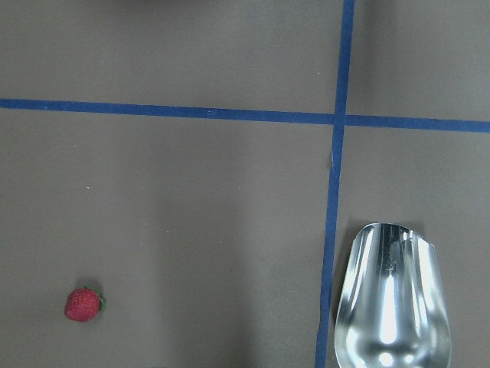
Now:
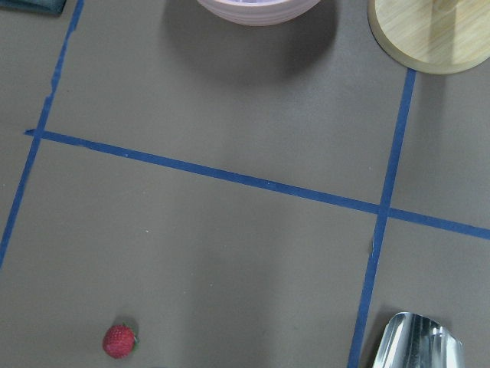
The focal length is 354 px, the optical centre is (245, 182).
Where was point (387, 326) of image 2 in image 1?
[354, 240]
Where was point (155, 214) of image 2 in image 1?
[92, 167]
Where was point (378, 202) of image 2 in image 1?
[333, 111]
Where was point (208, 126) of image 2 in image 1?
[130, 56]
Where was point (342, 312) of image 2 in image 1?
[309, 234]
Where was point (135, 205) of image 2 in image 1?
[68, 162]
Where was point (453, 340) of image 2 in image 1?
[425, 243]
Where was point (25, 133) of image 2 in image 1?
out of view
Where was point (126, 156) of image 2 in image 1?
[46, 108]
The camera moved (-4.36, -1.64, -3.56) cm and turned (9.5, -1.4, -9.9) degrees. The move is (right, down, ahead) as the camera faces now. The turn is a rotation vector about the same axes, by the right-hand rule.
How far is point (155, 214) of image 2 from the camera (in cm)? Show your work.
In image 1: (92, 167)
Lens distortion: small
Corrected for the turn = (92, 167) rotated by (-9.5, 1.4, 9.9) degrees = (102, 200)
Disparity in x = 102 - 155 = -53 px
Pixels from centre = 102 - 245 = -143 px
Depth = (focal length × move right - pixels from centre × move ahead) / disparity = (354 × (-4.36) - (-143) × (-3.56)) / (-53) = (-1543.44 - 509.08) / (-53) = -2052.52 / (-53) = 38.7 cm
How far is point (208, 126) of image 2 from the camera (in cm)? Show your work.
In image 1: (130, 56)
Lens distortion: small
Corrected for the turn = (130, 56) rotated by (-9.5, 1.4, 9.9) degrees = (162, 103)
Disparity in x = 162 - 208 = -46 px
Pixels from centre = 162 - 245 = -83 px
Depth = (focal length × move right - pixels from centre × move ahead) / disparity = (354 × (-4.36) - (-83) × (-3.56)) / (-46) = (-1543.44 - 295.48) / (-46) = -1838.92 / (-46) = 40.0 cm
